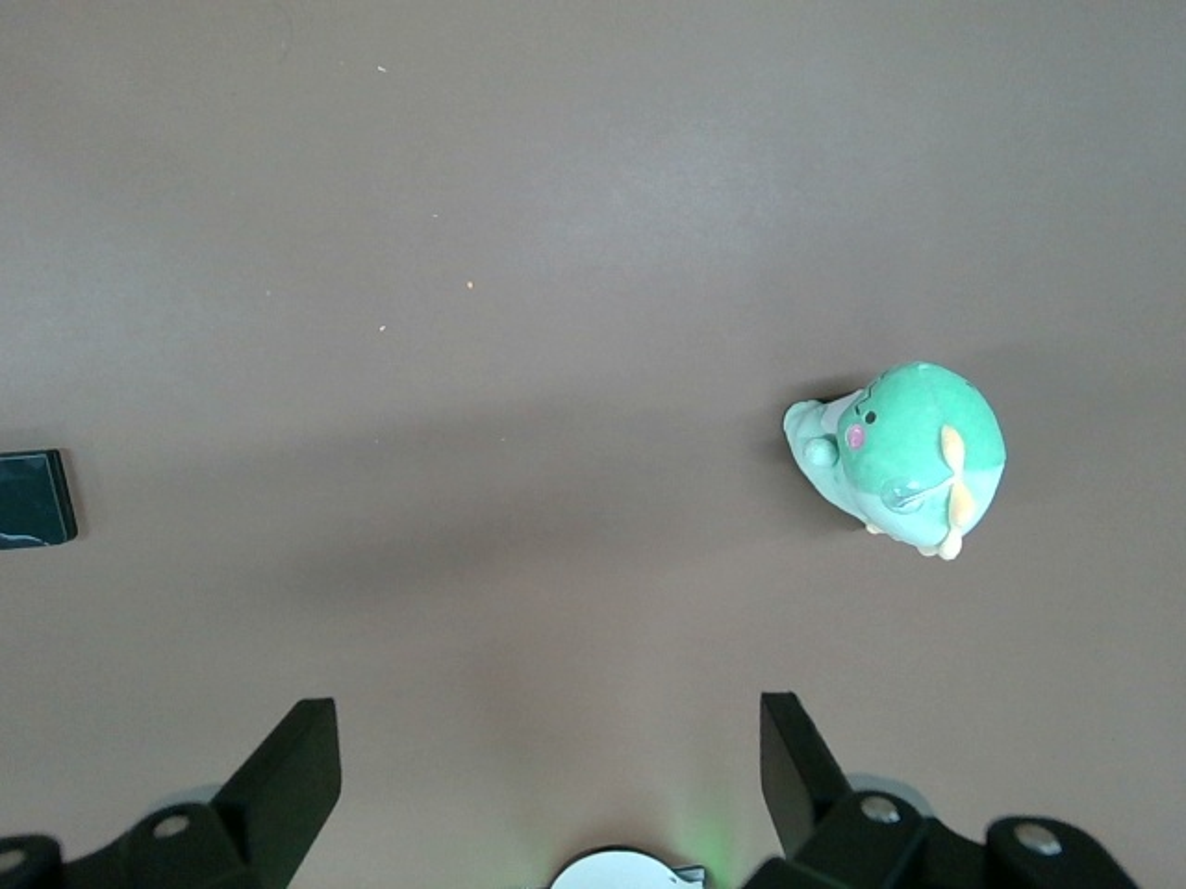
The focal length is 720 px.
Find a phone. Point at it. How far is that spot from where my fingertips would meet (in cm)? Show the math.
Where the fingertips would meet: at (550, 708), depth ≈ 16.4 cm
Phone: at (36, 500), depth ≈ 61.6 cm
Forward = object depth − fingertip depth = 61.6 − 16.4 = 45.2 cm
Right of the fingertips ≈ -47.6 cm
Down from the fingertips ≈ -1.3 cm
Distance = √(forward² + right² + down²) = √(45.2² + (-47.6)² + (-1.3)²) = 65.7 cm
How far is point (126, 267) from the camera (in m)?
0.592
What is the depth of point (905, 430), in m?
0.456
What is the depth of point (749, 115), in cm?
56.9
